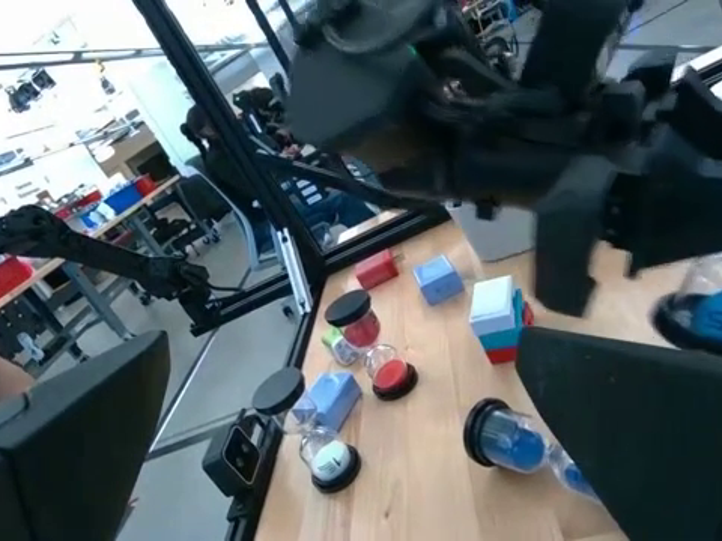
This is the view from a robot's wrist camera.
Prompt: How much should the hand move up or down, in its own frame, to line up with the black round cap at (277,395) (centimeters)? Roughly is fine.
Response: The gripper should go 17 cm down.

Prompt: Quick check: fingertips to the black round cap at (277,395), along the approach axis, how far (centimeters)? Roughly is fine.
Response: Looks like 22 cm.

